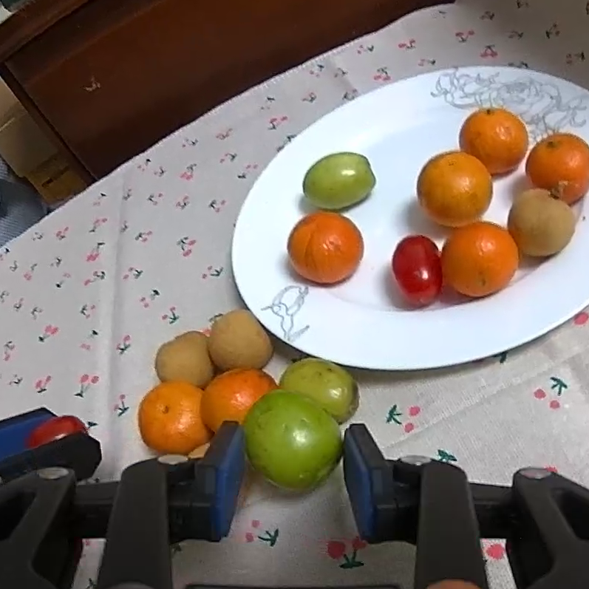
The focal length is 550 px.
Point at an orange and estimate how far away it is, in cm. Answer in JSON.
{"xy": [452, 184], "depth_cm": 21.7}
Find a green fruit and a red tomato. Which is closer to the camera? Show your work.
Green fruit: at (292, 437), depth ≈ 14.6 cm
Red tomato: at (415, 258), depth ≈ 21.2 cm
Compare the depths: 14.6 < 21.2
Closer: green fruit
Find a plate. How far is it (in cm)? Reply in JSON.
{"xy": [358, 321], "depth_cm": 22.0}
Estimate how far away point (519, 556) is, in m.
0.078
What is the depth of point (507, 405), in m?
0.177
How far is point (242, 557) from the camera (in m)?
0.185
